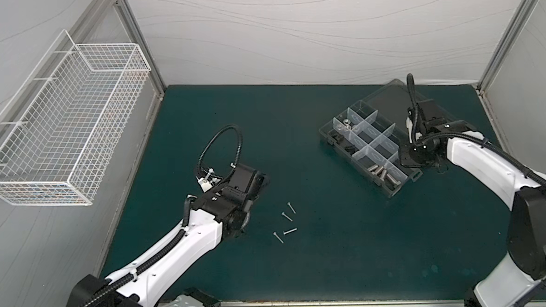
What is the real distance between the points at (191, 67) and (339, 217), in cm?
73.3
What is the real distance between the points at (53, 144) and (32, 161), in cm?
5.0
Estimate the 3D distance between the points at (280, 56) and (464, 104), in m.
0.673
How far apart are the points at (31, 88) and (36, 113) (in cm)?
5.6
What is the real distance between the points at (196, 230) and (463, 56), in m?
1.045
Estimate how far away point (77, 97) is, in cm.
77.5
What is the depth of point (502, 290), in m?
0.595
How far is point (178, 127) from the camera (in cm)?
112.9
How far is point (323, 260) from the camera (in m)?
0.847
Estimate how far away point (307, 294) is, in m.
0.801
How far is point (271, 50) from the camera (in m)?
1.153
